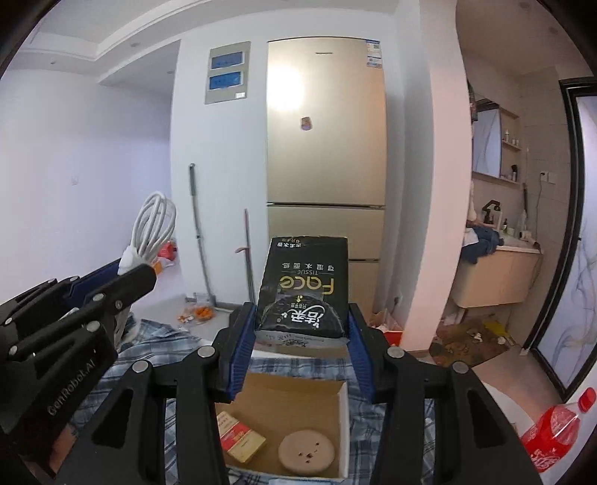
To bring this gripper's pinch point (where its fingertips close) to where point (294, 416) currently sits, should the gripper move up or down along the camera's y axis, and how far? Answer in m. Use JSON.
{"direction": "down", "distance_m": 0.241}

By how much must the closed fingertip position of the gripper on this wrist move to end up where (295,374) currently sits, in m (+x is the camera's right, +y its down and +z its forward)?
(-0.005, 0.211, 0.276)

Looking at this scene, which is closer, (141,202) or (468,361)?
(468,361)

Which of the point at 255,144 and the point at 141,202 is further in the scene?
the point at 141,202

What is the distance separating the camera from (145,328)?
17.08 inches

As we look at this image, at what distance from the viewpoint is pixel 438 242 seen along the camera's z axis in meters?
1.012

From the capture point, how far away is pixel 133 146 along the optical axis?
220.7 cm

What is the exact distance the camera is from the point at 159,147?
8.767 feet

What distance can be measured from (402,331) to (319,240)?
4.380ft

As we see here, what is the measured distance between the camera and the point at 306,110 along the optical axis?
0.840m

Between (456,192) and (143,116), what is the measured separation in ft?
11.533

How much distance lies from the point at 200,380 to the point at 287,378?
1.111ft

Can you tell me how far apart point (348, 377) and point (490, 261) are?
1.155m

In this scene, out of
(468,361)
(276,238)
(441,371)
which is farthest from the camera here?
(468,361)

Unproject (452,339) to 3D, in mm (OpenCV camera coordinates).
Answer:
(1186, 691, 1366)

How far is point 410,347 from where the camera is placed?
1.255 meters

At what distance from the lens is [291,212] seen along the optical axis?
3.259 ft

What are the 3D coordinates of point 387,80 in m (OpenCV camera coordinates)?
(0.605, -1.141, 1.156)

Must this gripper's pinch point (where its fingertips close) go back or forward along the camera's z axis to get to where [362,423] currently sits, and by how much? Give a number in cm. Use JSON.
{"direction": "forward", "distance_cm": 15.5}

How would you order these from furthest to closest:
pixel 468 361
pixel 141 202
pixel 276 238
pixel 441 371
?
pixel 141 202 → pixel 468 361 → pixel 276 238 → pixel 441 371

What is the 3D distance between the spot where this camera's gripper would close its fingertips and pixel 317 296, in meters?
0.024

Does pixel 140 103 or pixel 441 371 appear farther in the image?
pixel 140 103

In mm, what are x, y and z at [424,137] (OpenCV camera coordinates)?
(662, -584, 958)

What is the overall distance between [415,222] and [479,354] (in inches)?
44.72

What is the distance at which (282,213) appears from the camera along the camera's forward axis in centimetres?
100.2

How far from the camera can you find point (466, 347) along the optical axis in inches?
49.23

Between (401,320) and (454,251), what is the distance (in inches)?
21.16
